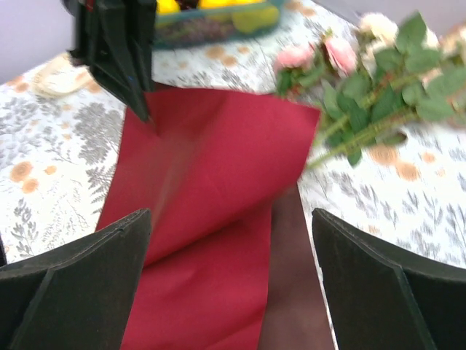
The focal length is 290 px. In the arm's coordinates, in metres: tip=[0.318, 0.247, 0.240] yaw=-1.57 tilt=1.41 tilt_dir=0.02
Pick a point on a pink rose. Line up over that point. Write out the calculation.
Pink rose: pixel (344, 58)
Going straight down, the gripper lands at: (255, 284)
Offset right in the image ≈ 0.147 m
Offset up in the image ≈ 0.315 m
Image right, in the arm's axes = (cos(yaw), sin(yaw)) = (cos(-1.57), sin(-1.57)) = (0.001, -1.000)
Image up, in the arm's axes = (-sin(yaw), cos(yaw)) = (1.000, 0.001)
Move = offset right × image right + offset up × image up = 0.147 × (0.001, -1.000) + 0.315 × (1.000, 0.001) = (0.315, -0.147) m
Goal = tip + move = (0.318, 0.247) + (0.315, -0.147) = (0.633, 0.100) m
Length of the move = √(0.315² + (-0.147)²) = 0.348 m
Lined up before the move (within 0.02 m)? 0.348 ≥ 0.02, so no
